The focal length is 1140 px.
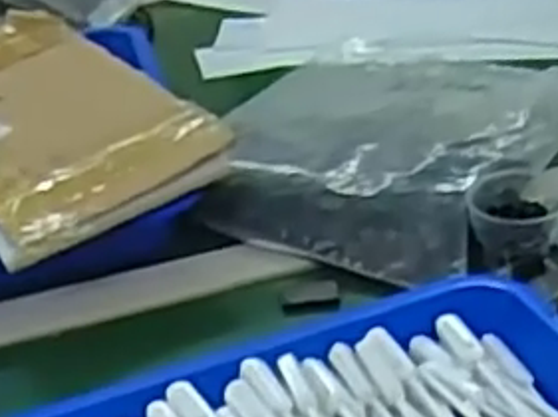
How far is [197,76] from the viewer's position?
42.50 inches

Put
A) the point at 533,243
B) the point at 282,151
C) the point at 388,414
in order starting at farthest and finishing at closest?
the point at 282,151 → the point at 533,243 → the point at 388,414

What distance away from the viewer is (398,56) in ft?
3.474

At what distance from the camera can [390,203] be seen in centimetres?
76.6

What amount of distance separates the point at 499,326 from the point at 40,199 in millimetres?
305

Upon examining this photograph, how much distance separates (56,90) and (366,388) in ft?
1.256

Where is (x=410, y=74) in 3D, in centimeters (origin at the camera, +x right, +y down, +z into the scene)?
(11.6, -11.9, 101.7)

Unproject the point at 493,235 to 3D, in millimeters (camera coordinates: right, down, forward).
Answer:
(140, 17, 742)

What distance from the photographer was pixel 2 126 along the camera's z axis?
0.841m

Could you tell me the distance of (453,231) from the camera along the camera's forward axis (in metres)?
0.748

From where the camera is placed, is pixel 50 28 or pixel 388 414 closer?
pixel 388 414

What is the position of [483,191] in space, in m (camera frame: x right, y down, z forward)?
(0.136, -0.011, 0.758)

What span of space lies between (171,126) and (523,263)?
0.842 ft

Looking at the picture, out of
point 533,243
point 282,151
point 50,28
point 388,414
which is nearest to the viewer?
point 388,414

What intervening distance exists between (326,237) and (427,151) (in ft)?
0.341

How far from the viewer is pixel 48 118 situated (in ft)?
2.739

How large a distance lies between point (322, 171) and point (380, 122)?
0.127 m

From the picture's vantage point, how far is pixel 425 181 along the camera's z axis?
2.543 feet

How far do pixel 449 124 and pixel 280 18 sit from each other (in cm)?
34.6

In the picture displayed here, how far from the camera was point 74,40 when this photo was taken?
0.933 m

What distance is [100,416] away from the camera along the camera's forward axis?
606 mm

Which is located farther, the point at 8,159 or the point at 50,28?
the point at 50,28

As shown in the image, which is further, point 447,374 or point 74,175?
point 74,175
